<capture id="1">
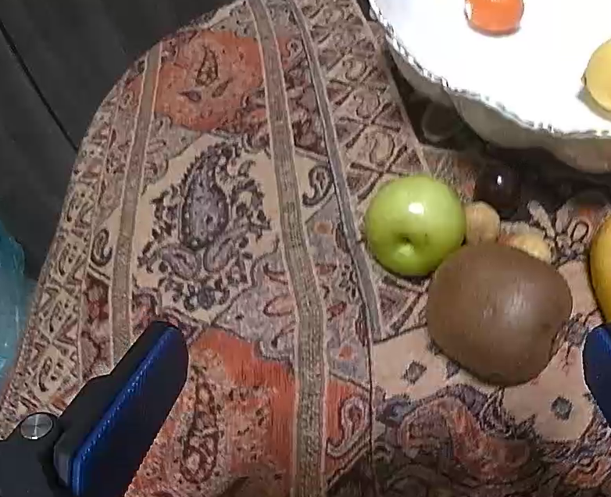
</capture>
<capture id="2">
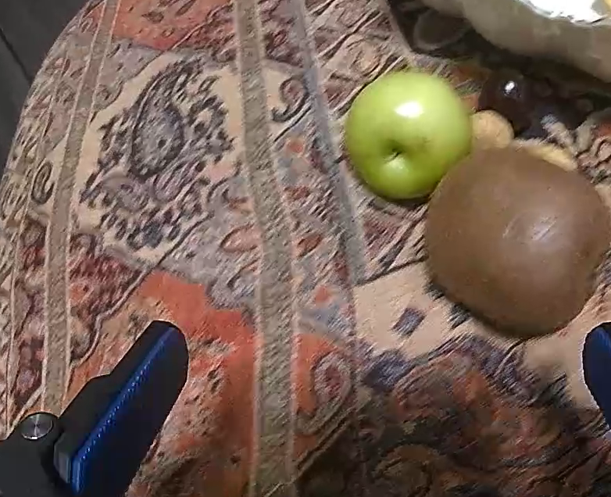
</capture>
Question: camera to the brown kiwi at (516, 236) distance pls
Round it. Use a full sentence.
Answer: The estimated depth of the brown kiwi at (516, 236) from the camera is 0.13 metres.

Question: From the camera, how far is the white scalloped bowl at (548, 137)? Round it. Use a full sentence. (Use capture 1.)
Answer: Seen from the camera, the white scalloped bowl at (548, 137) lies at a depth of 0.20 metres.

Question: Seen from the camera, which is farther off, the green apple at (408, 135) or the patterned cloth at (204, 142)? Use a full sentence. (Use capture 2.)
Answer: As for the green apple at (408, 135) and the patterned cloth at (204, 142), the farther away is the patterned cloth.

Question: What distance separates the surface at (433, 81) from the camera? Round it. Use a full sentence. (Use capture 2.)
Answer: The estimated depth of the surface at (433, 81) from the camera is 0.16 metres.

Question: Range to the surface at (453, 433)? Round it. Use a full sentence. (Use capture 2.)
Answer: Looking through the camera, the surface at (453, 433) is about 0.14 metres away.

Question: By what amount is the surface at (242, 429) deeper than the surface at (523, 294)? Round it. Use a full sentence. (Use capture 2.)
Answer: How much farther the surface at (242, 429) is than the surface at (523, 294) from the camera: 0.03 metres.

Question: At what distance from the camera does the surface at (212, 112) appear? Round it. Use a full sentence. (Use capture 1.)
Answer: The camera is separated from the surface at (212, 112) by 0.33 metres.

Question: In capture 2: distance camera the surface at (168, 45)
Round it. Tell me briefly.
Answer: The surface at (168, 45) sits 0.27 metres from the camera.

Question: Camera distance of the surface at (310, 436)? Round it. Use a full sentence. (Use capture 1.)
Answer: The z-distance from the camera to the surface at (310, 436) is 0.20 metres.

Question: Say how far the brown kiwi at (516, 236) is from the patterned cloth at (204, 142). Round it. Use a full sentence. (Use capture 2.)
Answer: The actual distance between the brown kiwi at (516, 236) and the patterned cloth at (204, 142) is close to 0.15 metres.

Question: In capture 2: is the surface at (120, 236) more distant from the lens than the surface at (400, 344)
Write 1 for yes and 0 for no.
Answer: 1

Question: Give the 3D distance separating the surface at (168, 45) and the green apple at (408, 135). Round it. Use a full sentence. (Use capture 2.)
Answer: The actual distance between the surface at (168, 45) and the green apple at (408, 135) is close to 0.18 metres.

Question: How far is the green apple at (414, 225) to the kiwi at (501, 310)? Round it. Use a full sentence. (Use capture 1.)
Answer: The 3D distance between the green apple at (414, 225) and the kiwi at (501, 310) comes to 0.06 metres.

